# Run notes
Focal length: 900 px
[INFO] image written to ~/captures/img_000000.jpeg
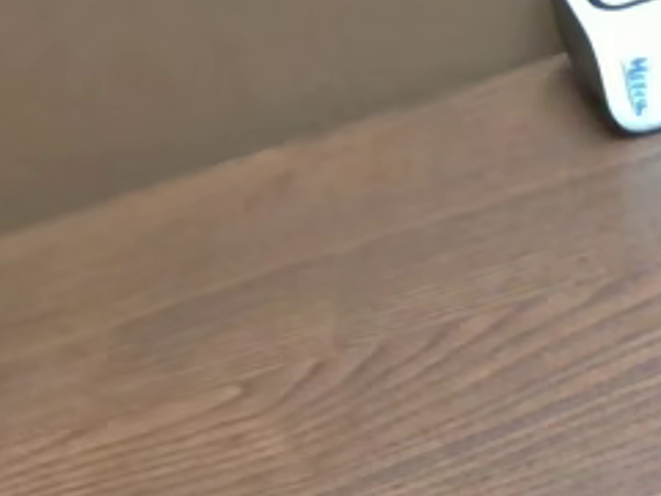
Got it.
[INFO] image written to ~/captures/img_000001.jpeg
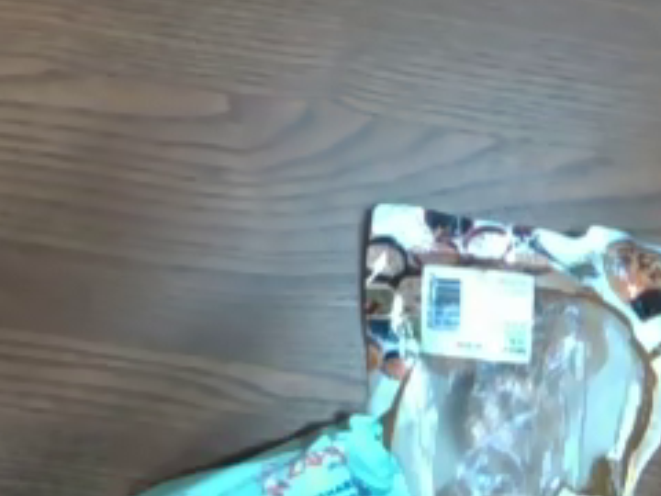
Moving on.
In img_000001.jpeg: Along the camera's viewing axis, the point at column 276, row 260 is 41.7 centimetres out.
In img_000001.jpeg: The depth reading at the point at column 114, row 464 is 40.2 centimetres.
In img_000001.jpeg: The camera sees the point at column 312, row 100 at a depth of 42.5 centimetres.
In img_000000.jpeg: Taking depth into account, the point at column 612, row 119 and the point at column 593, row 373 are 18.5 centimetres apart.
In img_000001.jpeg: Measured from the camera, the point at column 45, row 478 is 39.8 centimetres away.
